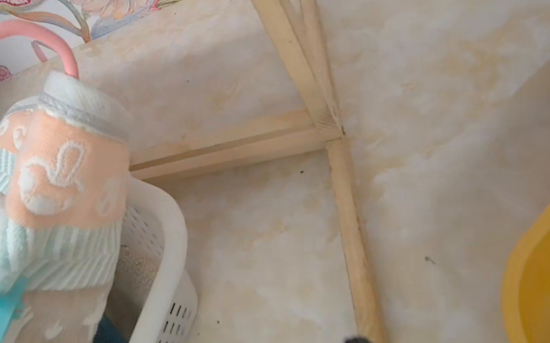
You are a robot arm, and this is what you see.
what depth is the spot at pixel column 82, row 51 at
No need to be exact. Write numbers in words.
fifty centimetres
what depth is the spot at pixel column 521, row 312 at
No need to be exact. Write numbers in words.
twenty-two centimetres
what depth is the spot at pixel column 297, row 271 at
No need to be exact. Write numbers in words.
thirty-one centimetres
what depth is the spot at pixel column 246, row 157 at
No need to be exact. Write numbers in words.
thirty-three centimetres
what depth is the spot at pixel column 180, row 88 at
No need to be exact. Write numbers in words.
forty-one centimetres
what depth is the spot at pixel column 207, row 296 at
No need to be exact. Write numbers in words.
thirty-two centimetres
distance from camera to the spot at pixel column 267, row 24? No need to be exact. Write numbers in words.
twenty-one centimetres
